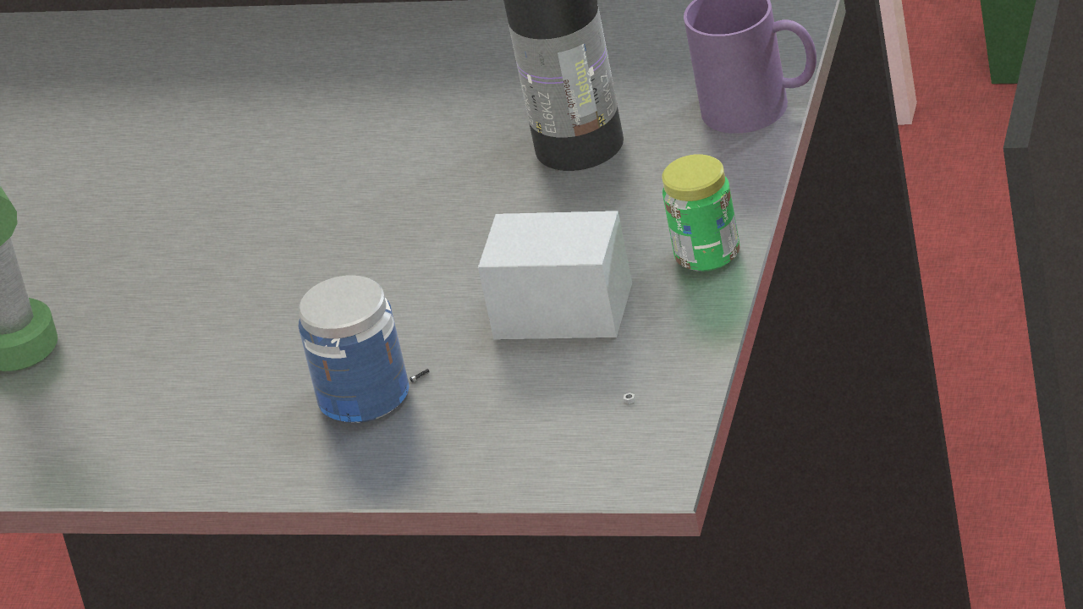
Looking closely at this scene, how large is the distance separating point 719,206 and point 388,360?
34.6 cm

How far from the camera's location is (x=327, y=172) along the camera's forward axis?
15.126 feet

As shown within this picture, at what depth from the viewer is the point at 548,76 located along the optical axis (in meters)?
4.477

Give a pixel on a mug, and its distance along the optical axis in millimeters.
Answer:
(741, 63), 4496 millimeters

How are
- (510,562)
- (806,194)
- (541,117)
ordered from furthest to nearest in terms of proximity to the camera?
(510,562)
(806,194)
(541,117)

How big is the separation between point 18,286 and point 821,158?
982 millimetres

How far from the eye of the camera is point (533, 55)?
446.8 centimetres

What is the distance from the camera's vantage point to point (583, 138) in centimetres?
451.9

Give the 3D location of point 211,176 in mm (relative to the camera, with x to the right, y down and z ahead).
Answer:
(-329, -128, 4641)

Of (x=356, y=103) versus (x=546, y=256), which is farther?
(x=356, y=103)

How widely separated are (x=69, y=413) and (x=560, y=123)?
0.556 m

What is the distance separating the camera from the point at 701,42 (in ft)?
14.740

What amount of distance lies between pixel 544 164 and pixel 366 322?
40.9cm

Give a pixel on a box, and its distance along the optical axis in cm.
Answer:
[555, 275], 427.9 cm

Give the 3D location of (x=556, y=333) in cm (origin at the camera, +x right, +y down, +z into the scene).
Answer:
(1.4, 2.7, 432.1)

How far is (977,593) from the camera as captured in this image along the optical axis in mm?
5384

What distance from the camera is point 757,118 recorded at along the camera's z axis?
453.6cm

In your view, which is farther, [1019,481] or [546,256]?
[1019,481]

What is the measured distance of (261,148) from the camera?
4.666m
